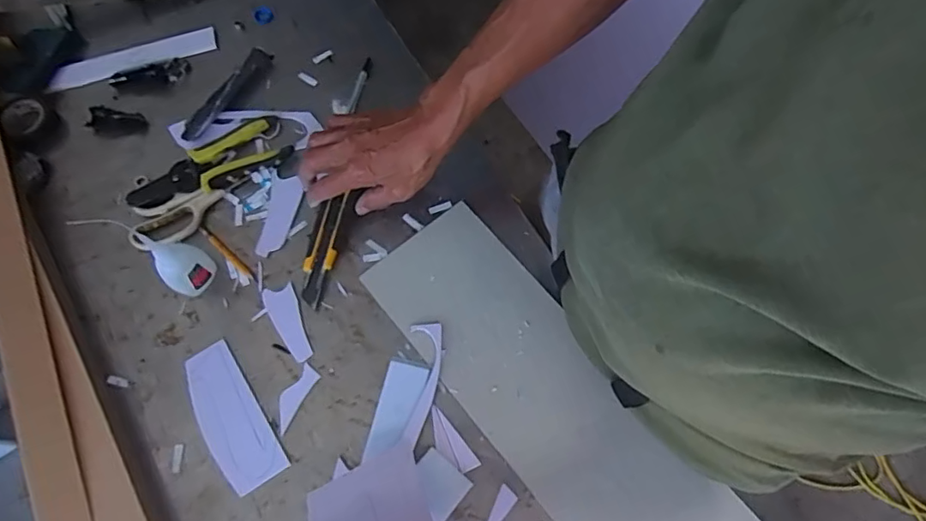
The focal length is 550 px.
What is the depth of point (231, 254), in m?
0.573
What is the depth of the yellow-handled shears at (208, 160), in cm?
60.1
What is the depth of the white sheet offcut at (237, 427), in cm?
52.1
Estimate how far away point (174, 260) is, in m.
0.513
